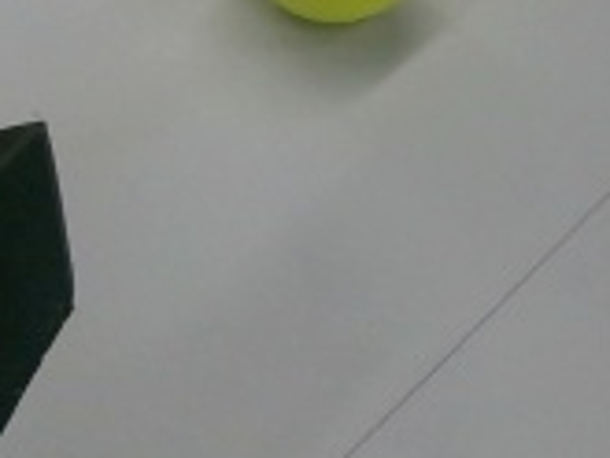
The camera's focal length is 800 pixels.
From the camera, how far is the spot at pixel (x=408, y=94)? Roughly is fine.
About 27 cm from the camera.

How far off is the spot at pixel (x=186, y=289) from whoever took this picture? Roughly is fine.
It's 22 cm away.

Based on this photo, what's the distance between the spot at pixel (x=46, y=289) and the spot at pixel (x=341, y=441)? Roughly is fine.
roughly 12 cm

